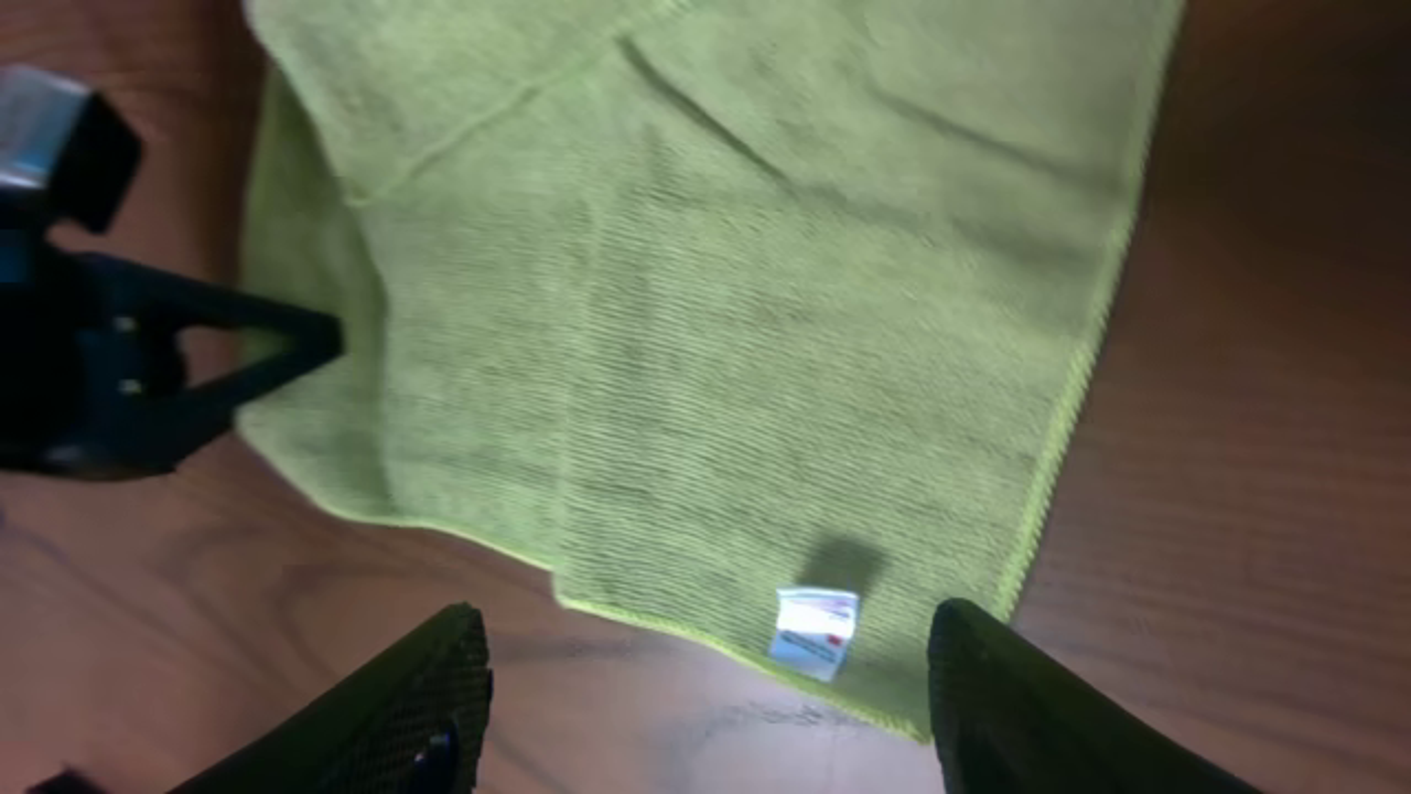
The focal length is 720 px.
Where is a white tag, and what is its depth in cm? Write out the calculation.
Location: (816, 625)
Edges: (778, 627), (852, 638)
Span in the image = sqrt((852 - 778)^2 + (638 - 627)^2) = 75 px
True span: about 2.2 cm
Distance = focal length * true span / span in the image = 720 * 2.2 / 75 = 21.1 cm
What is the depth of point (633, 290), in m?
0.23
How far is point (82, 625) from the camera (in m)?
0.43
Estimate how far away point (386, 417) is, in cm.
28.5
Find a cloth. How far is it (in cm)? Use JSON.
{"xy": [702, 239], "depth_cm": 21.3}
